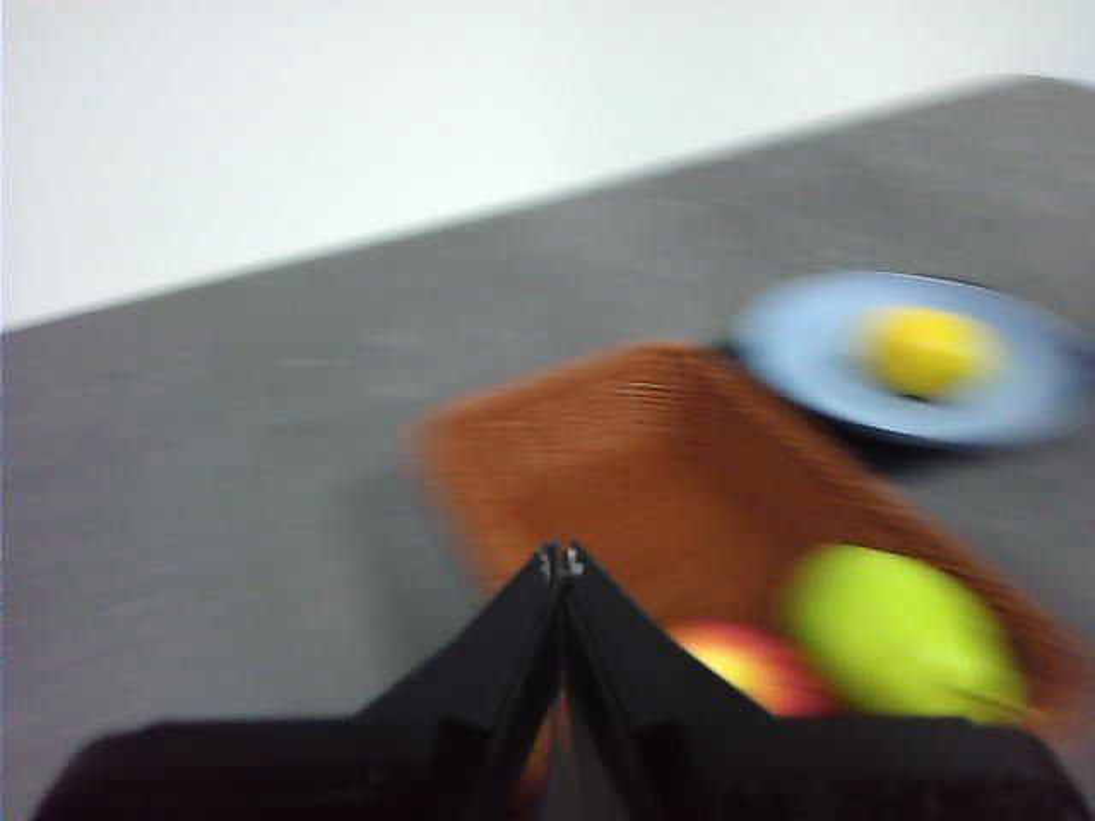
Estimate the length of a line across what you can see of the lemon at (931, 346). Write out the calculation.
True size ≈ 6.0 cm
Opposite edges: (931, 308), (931, 397)
Apparent size = 397 - 308 = 89 px
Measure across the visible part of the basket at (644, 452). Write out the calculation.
True size ≈ 29.4 cm
Opposite edges: (425, 423), (996, 571)
Apparent size = √((996 - 425)² + (571 - 423)²) = 590 px
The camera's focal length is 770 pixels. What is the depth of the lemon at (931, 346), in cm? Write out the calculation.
Distance from the camera = focal length × true size / apparent size = 770 × 6.0 / 89 = 51.9 cm
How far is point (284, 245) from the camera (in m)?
0.76
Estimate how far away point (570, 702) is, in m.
0.11
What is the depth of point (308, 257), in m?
0.77
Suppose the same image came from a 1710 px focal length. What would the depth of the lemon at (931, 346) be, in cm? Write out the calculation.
Distance from the camera = focal length × true size / apparent size = 1710 × 6.0 / 89 = 115.3 cm
